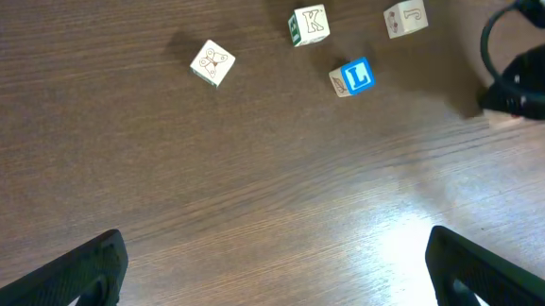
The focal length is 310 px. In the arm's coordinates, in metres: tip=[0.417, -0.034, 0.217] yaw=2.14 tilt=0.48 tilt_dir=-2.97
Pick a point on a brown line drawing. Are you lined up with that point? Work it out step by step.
Brown line drawing: pixel (415, 12)
Where the gripper would land: (234, 164)
Error right in the picture: about 0.183 m
Error up in the picture: about 0.160 m
Picture right, in the arm's axes = (cos(yaw), sin(yaw)) = (cos(2.14), sin(2.14)) = (-0.539, 0.842)
Picture up, in the arm's axes = (-sin(yaw), cos(yaw)) = (-0.842, -0.539)
Move = error right * picture right + error up * picture up = 0.183 * (-0.539, 0.842) + 0.160 * (-0.842, -0.539) = (-0.233, 0.068) m
Target = tip + move = (0.417, -0.034) + (-0.233, 0.068) = (0.184, 0.034) m
Distance to move = sqrt((-0.233)^2 + 0.068^2) = 0.243 m
Lined up (within 0.02 m)? 0.243 >= 0.02, so no
